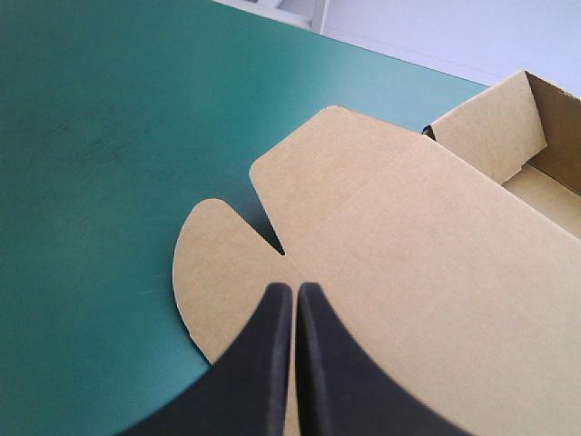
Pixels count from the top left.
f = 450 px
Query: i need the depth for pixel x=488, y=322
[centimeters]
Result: 32.2 cm
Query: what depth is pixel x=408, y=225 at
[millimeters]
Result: 369 mm
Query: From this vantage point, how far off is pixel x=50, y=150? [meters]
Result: 0.483 m
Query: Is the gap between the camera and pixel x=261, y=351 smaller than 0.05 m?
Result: nope
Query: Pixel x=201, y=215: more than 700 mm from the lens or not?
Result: nope
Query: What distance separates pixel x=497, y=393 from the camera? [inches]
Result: 11.7 in
